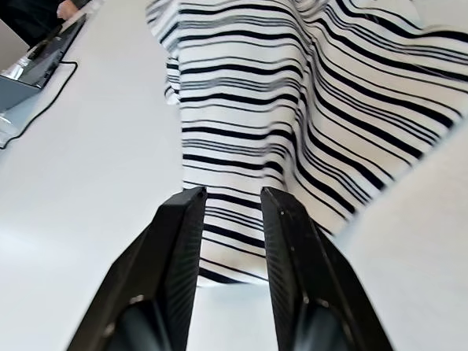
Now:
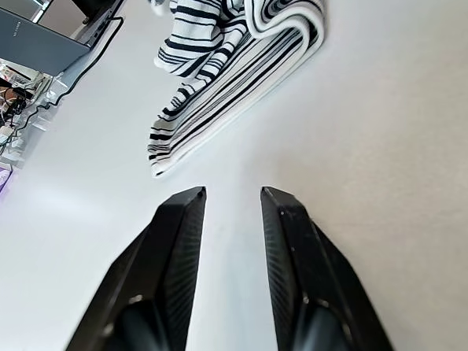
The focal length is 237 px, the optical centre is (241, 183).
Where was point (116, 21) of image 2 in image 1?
[67, 65]
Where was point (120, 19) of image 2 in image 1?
[74, 64]
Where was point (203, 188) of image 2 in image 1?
on the gripper
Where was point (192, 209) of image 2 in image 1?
on the gripper
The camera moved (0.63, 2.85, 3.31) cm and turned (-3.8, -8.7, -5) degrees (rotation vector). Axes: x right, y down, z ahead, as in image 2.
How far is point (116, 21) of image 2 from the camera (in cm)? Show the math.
Same point in image 1: (67, 65)
Lens distortion: small
Without the rotation = (67, 65) rotated by (3.8, 8.7, 5) degrees = (123, 44)
Parallax in y = 44 − 21 = 23 px
Pixels from centre = 44 − 183 = -139 px
Depth = (focal length × move down − pixels from centre × move ahead) / parallax = (237 × 2.85 − (-139) × 3.31) / 23 = (675.45 − (-460.09)) / 23 = 1135.54 / 23 = 49.4 cm
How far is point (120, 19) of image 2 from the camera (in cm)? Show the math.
Same point in image 1: (74, 64)
Lens distortion: small
Without the rotation = (74, 64) rotated by (3.8, 8.7, 5) degrees = (129, 43)
Parallax in y = 43 − 19 = 24 px
Pixels from centre = 43 − 183 = -140 px
Depth = (focal length × move down − pixels from centre × move ahead) / parallax = (237 × 2.85 − (-140) × 3.31) / 24 = (675.45 − (-463.4)) / 24 = 1138.85 / 24 = 47.5 cm
